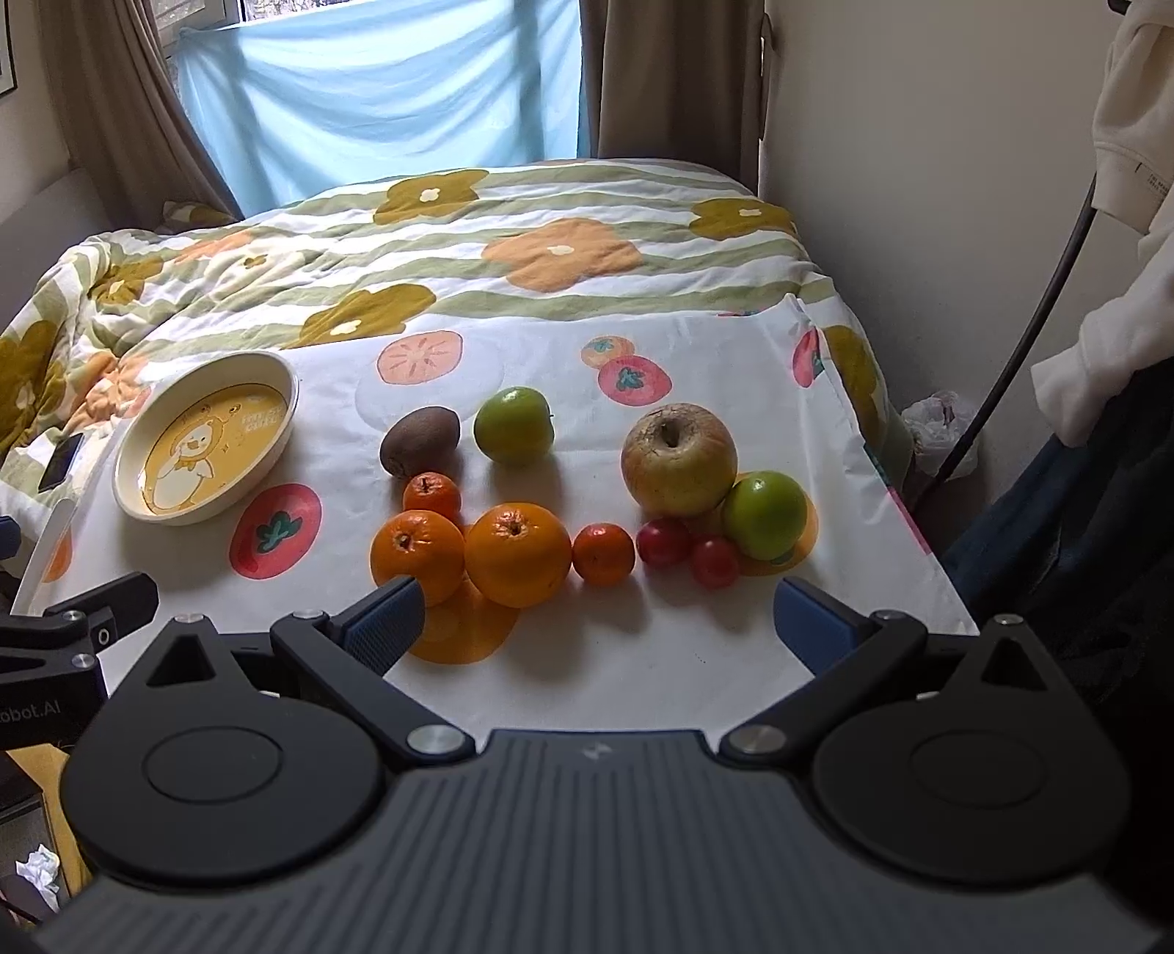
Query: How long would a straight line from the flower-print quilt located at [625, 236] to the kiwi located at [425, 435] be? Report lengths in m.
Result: Roughly 0.789 metres.
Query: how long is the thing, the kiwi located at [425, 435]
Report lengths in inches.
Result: It's about 2.5 inches long.
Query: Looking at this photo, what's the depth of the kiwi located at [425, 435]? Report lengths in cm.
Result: About 36.2 centimetres from the camera.
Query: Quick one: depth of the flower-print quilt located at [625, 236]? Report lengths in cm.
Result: Looks like 101.4 centimetres.
